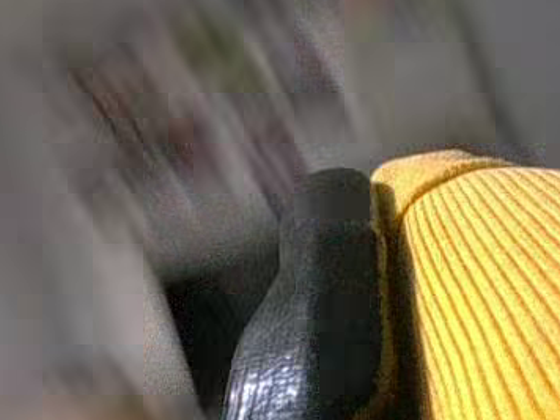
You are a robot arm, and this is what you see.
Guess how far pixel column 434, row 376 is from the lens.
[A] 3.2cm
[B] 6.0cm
B
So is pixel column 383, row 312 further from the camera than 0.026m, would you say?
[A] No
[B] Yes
B
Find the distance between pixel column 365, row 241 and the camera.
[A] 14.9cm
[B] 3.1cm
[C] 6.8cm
C
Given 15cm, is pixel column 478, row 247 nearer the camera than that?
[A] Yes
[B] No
A
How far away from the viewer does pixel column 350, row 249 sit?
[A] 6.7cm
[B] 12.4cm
A
